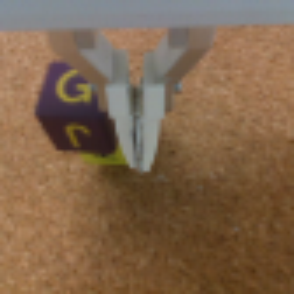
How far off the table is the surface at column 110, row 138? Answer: About 5 centimeters
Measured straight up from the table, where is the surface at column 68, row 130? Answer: About 6 centimeters
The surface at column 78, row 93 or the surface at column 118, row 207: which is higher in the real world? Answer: The surface at column 78, row 93
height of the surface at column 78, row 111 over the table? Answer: About 7 centimeters
